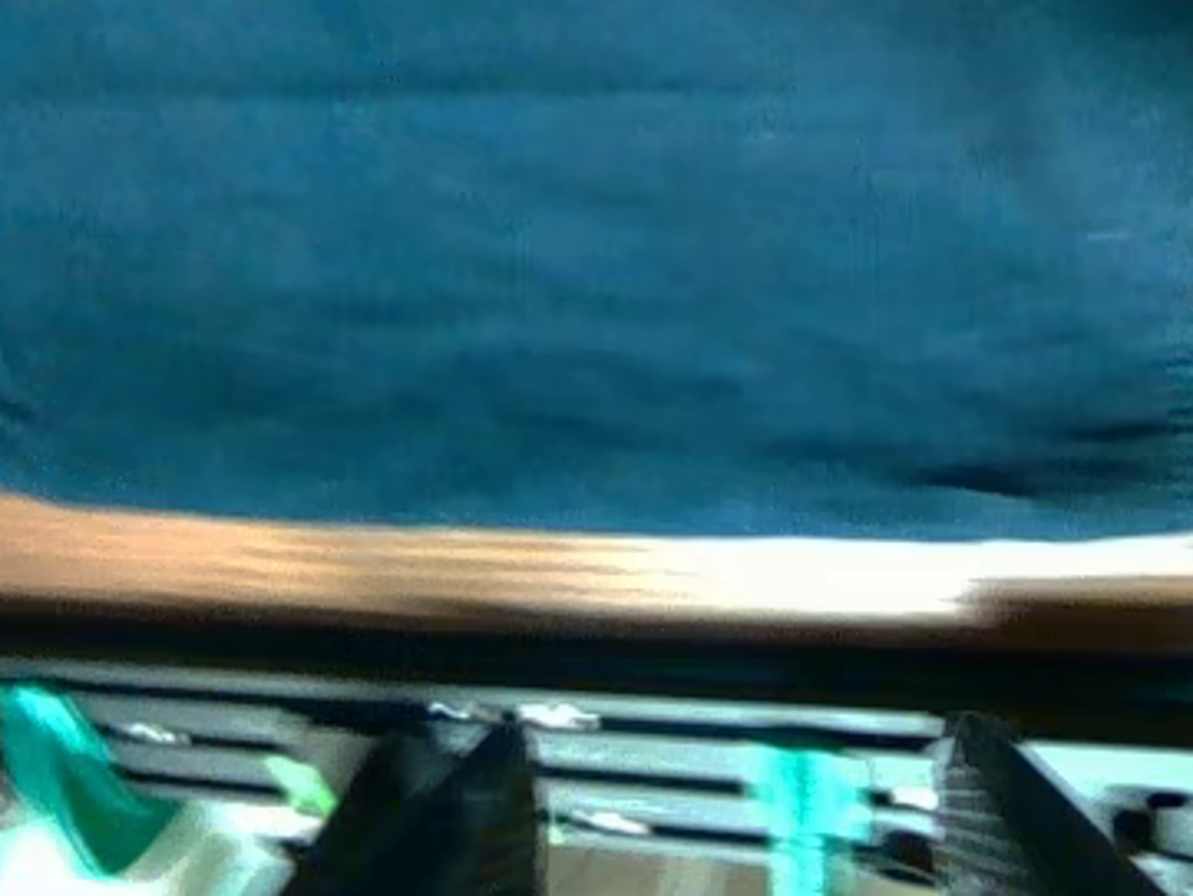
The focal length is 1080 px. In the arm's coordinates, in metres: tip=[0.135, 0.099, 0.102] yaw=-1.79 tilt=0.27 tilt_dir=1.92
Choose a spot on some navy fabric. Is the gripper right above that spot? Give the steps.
Navy fabric: at (540, 173)
Where the gripper would land: (888, 265)
Gap right in the image ~ -0.063 m
Gap up in the image ~ 0.012 m
Image right, in the arm's axes = (cos(yaw), sin(yaw)) = (cos(-1.79), sin(-1.79)) = (-0.217, -0.976)
Image up, in the arm's axes = (-sin(yaw), cos(yaw)) = (0.976, -0.217)
Move = gap right * image right + gap up * image up = -0.063 * (-0.217, -0.976) + 0.012 * (0.976, -0.217) = (0.025, 0.059) m
New position = tip + move = (0.135, 0.099) + (0.025, 0.059) = (0.160, 0.158) m
Length of the move = sqrt(0.025**2 + 0.059**2) = 0.064 m
Lined up (within 0.02 m)? 0.064 >= 0.02, so no
